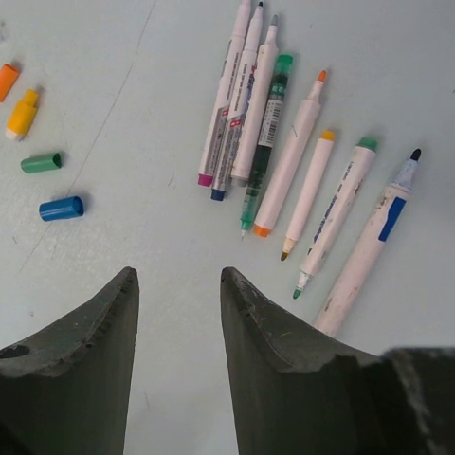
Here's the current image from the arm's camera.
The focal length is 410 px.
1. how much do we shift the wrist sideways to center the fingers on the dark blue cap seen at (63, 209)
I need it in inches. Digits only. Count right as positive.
-3.4
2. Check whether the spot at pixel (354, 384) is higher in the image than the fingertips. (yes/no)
no
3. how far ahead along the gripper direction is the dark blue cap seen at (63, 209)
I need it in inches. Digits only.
5.0
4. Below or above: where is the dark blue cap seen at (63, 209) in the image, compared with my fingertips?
above
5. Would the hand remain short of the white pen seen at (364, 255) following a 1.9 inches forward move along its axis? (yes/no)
yes
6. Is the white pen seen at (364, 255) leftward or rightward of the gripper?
right
